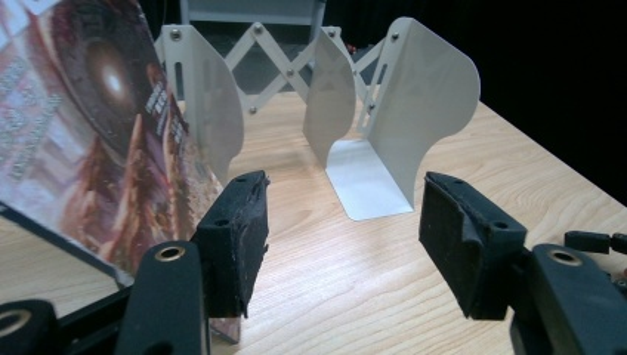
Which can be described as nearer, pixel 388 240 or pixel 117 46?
pixel 117 46

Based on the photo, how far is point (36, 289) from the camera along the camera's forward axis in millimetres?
243

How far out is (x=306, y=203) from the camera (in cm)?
35.7

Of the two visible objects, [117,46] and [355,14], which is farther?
[355,14]

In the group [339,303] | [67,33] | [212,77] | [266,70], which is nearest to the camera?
[67,33]

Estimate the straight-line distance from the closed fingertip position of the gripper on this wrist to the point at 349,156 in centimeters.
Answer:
32.1

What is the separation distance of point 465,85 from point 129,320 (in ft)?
1.04

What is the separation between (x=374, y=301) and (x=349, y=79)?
0.20m

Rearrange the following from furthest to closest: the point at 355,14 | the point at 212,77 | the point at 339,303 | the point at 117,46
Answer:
the point at 355,14
the point at 339,303
the point at 212,77
the point at 117,46

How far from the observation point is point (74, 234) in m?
0.13

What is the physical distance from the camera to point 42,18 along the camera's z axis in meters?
0.15

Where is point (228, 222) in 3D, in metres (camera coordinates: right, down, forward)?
(-0.019, 0.010, 0.072)

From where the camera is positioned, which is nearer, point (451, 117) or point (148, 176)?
point (148, 176)

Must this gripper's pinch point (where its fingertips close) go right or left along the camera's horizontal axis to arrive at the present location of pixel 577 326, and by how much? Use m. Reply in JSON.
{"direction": "right", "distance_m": 0.030}

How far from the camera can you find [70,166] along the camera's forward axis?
5.34 inches

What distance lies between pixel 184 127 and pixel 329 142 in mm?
146

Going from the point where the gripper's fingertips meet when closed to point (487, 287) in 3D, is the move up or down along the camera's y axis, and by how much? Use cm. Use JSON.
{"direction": "down", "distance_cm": 1.8}

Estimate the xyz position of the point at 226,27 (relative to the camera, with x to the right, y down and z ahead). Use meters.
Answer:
(-0.564, -0.981, 2.076)

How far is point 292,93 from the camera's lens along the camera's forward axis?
516mm

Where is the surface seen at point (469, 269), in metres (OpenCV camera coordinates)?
(0.037, 0.022, 0.076)

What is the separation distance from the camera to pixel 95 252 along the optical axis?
0.437 ft

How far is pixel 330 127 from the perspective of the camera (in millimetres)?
340

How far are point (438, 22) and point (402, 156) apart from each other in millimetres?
1239

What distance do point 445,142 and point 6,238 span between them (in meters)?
0.53

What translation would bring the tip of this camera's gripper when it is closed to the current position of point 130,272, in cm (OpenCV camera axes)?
(-9.6, 3.7, 3.7)

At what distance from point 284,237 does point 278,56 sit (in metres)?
0.19

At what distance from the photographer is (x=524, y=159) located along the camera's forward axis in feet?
1.69
